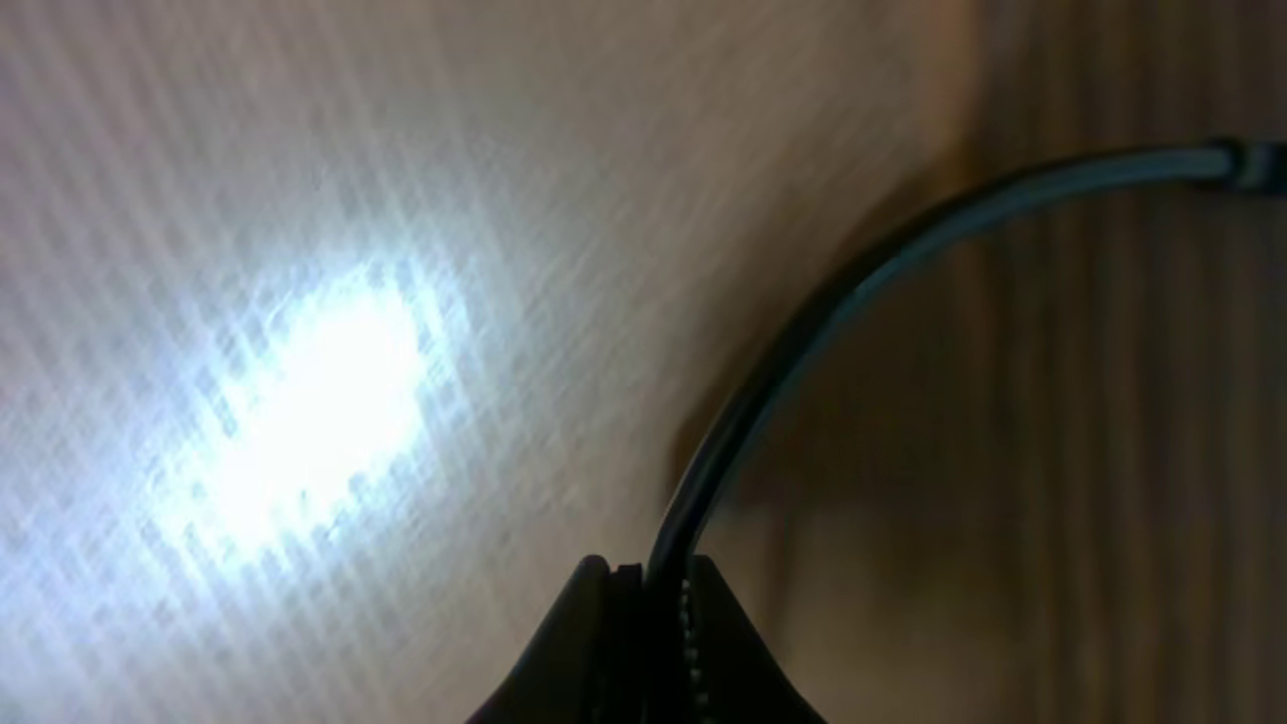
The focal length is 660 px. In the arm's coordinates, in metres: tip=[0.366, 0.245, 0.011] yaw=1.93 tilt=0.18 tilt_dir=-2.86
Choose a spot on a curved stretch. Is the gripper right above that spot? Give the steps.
Curved stretch: pixel (1227, 163)
Spot straight below the gripper: (640, 517)
Gap right in the picture: about 0.088 m
Gap up in the picture: about 0.061 m
Picture right, in the arm's axes = (cos(yaw), sin(yaw)) = (cos(1.93), sin(1.93)) = (-0.352, 0.936)
Picture up, in the arm's axes = (-sin(yaw), cos(yaw)) = (-0.936, -0.352)
Move = gap right * picture right + gap up * picture up = 0.088 * (-0.352, 0.936) + 0.061 * (-0.936, -0.352) = (-0.088, 0.061) m
New position = tip + move = (0.366, 0.245) + (-0.088, 0.061) = (0.278, 0.306) m
Distance to move = sqrt((-0.088)^2 + 0.061^2) = 0.107 m
Lined up (within 0.02 m)? 0.107 >= 0.02, so no
